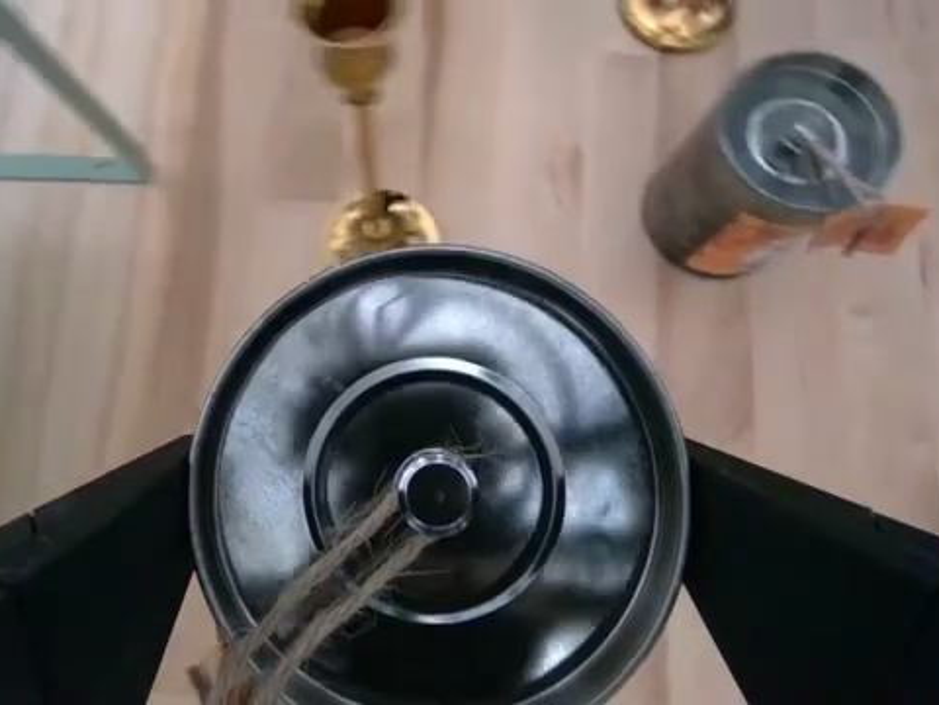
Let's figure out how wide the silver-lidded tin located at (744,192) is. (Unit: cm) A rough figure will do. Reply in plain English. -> I'd put it at 7 centimetres.
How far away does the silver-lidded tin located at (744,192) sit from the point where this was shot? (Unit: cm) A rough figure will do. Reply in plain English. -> I'd estimate 27 centimetres.
